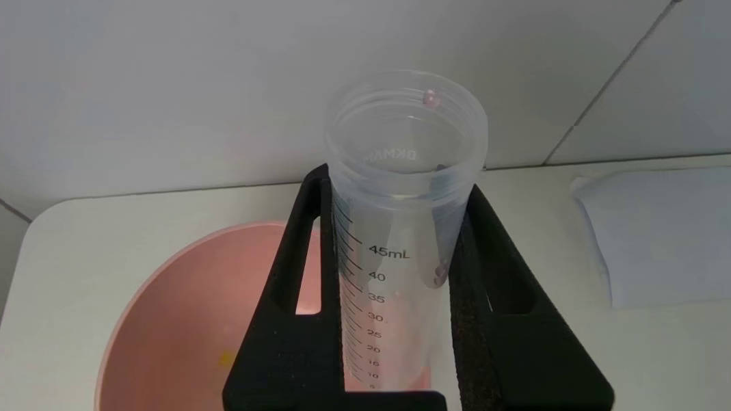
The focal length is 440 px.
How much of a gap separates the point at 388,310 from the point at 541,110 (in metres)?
0.222

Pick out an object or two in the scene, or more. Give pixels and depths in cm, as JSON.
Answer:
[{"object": "red tube", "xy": [400, 224], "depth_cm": 9.8}]

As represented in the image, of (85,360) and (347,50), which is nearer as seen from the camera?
(347,50)

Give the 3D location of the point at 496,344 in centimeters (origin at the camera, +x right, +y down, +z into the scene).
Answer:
(2.1, 2.3, 7.3)

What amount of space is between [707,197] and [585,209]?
0.099m

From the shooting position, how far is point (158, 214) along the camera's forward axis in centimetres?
31.0

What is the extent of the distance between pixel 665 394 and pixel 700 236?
12.2 centimetres

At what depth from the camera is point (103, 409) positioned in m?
0.190

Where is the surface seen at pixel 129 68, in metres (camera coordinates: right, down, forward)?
(-0.115, -0.066, 0.208)

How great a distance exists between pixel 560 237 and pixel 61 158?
0.340 meters

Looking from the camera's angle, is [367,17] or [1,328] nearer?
[367,17]

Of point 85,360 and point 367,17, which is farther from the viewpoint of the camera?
point 85,360

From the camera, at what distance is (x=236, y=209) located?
0.316 m

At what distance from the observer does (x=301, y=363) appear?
0.228 feet

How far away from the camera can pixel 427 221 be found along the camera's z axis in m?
0.098

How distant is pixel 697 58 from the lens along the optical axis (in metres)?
0.261

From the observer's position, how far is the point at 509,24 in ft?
0.716

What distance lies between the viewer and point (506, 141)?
0.320 metres
